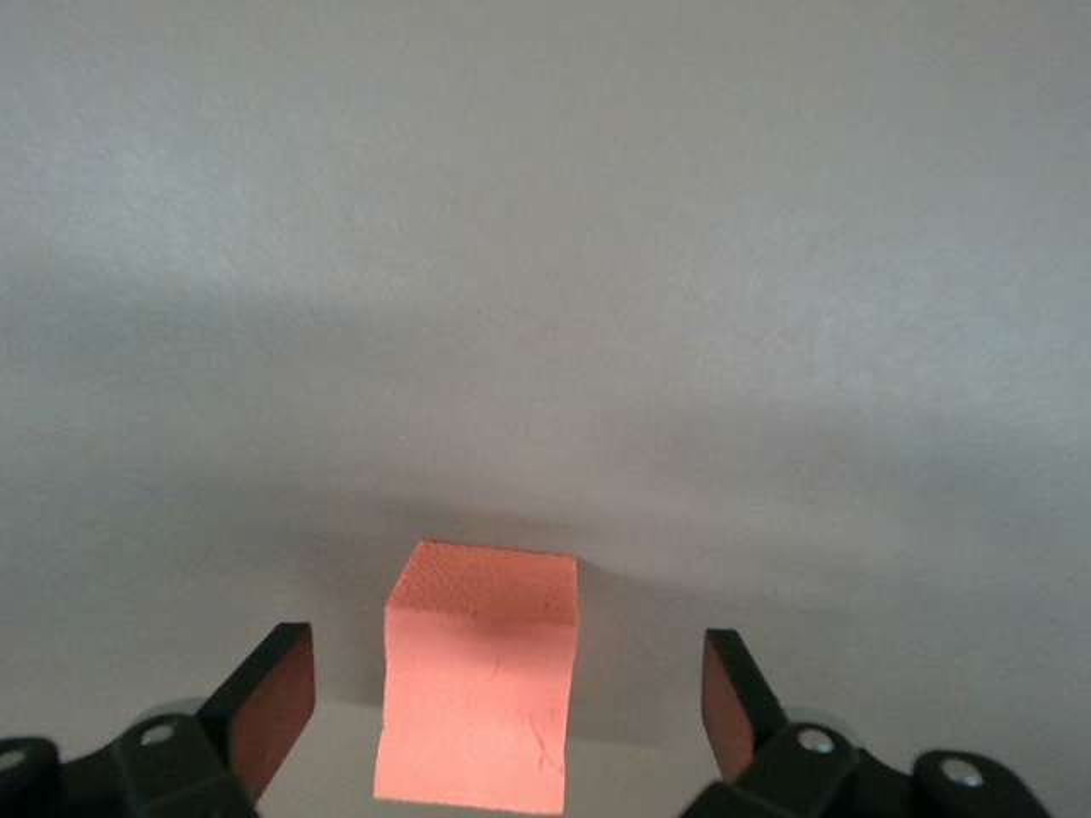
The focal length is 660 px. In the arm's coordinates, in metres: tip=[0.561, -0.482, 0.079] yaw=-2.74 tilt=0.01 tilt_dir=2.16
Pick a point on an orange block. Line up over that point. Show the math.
Orange block: pixel (481, 673)
Spot straight below the gripper: (515, 622)
Offset right in the image ≈ -0.010 m
Offset up in the image ≈ -0.014 m
Image right, in the arm's axes = (cos(yaw), sin(yaw)) = (cos(-2.74), sin(-2.74)) = (-0.920, -0.391)
Image up, in the arm's axes = (-sin(yaw), cos(yaw)) = (0.391, -0.920)
Move = offset right * image right + offset up * image up = -0.010 * (-0.920, -0.391) + (-0.014) * (0.391, -0.920) = (0.004, 0.017) m
Target = tip + move = (0.561, -0.482) + (0.004, 0.017) = (0.565, -0.465) m
Length of the move = sqrt(0.004^2 + 0.017^2) = 0.017 m
Lined up already (within 0.02 m)? 0.017 < 0.02, so yes
